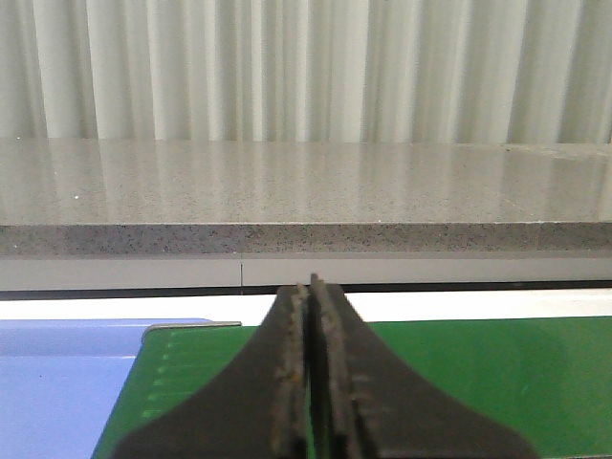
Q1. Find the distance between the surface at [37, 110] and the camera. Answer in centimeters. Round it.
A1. 106 cm

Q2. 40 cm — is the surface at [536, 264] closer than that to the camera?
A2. no

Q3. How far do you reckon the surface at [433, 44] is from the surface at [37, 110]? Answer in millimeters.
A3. 885 mm

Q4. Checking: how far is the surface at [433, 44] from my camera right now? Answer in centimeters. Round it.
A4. 101 cm

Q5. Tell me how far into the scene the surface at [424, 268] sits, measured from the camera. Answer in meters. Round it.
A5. 0.61 m

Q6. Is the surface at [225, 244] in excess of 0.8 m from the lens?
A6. no

